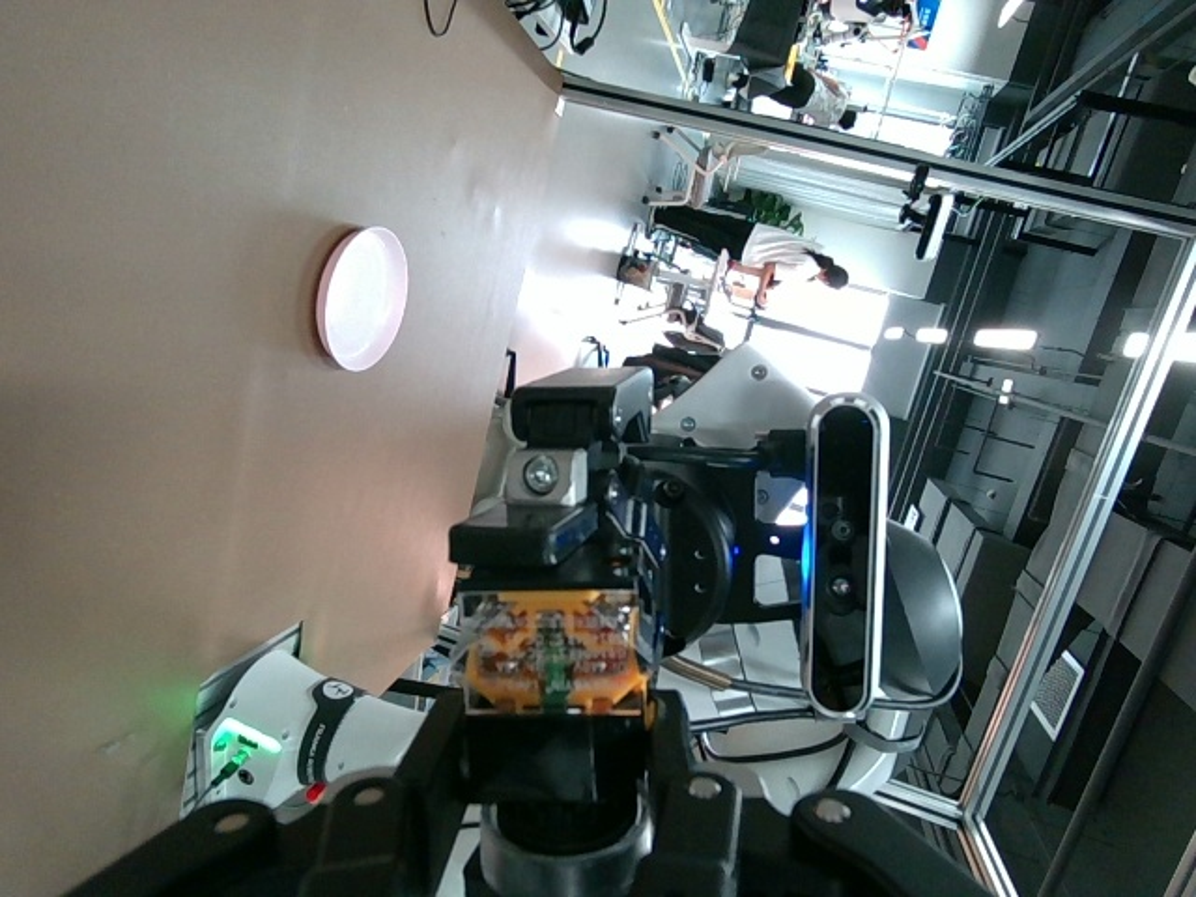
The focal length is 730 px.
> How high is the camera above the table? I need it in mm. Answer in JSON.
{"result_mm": 515}
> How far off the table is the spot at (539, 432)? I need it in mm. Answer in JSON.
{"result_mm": 471}
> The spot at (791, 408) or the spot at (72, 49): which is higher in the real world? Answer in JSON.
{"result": "spot at (791, 408)"}
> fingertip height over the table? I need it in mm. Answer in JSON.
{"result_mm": 495}
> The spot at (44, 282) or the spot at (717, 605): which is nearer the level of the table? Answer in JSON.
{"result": "spot at (44, 282)"}
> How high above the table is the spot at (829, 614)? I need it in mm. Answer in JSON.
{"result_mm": 555}
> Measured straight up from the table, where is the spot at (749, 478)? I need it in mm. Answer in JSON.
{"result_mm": 522}
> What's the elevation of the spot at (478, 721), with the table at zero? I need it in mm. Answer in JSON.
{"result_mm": 481}
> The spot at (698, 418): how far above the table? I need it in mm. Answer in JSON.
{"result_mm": 497}
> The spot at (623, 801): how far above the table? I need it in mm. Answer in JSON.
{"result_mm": 513}
